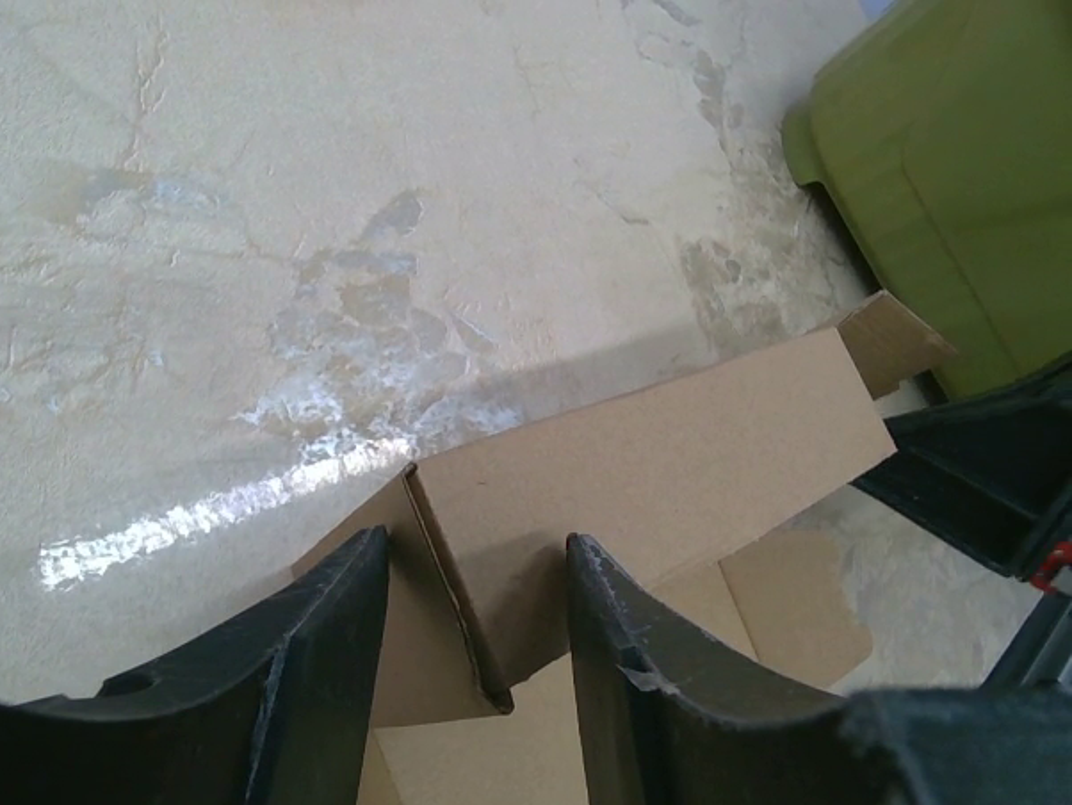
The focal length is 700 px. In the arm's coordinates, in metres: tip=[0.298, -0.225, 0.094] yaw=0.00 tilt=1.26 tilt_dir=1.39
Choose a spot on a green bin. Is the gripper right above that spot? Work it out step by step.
Green bin: pixel (930, 198)
Spot straight below the gripper: (475, 547)
Error right in the image ~ 0.295 m
Error up in the image ~ 0.233 m
Image right, in the arm's axes = (cos(yaw), sin(yaw)) = (cos(0.00), sin(0.00)) = (1.000, 0.000)
Image up, in the arm's axes = (-sin(yaw), cos(yaw)) = (0.000, 1.000)
Move = error right * image right + error up * image up = 0.295 * (1.000, 0.000) + 0.233 * (0.000, 1.000) = (0.295, 0.233) m
Target = tip + move = (0.298, -0.225) + (0.295, 0.233) = (0.593, 0.008) m
Distance to move = sqrt(0.295**2 + 0.233**2) = 0.376 m
Lined up (within 0.02 m)? 0.376 >= 0.02, so no
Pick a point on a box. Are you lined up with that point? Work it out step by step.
Box: pixel (645, 471)
Spot straight below the gripper: (475, 547)
Error right in the image ~ 0.042 m
Error up in the image ~ 0.021 m
Image right, in the arm's axes = (cos(yaw), sin(yaw)) = (cos(0.00), sin(0.00)) = (1.000, 0.000)
Image up, in the arm's axes = (-sin(yaw), cos(yaw)) = (0.000, 1.000)
Move = error right * image right + error up * image up = 0.042 * (1.000, 0.000) + 0.021 * (0.000, 1.000) = (0.042, 0.021) m
Target = tip + move = (0.298, -0.225) + (0.042, 0.021) = (0.340, -0.204) m
Distance to move = sqrt(0.042**2 + 0.021**2) = 0.047 m
Lined up (within 0.02 m)? 0.047 >= 0.02, so no
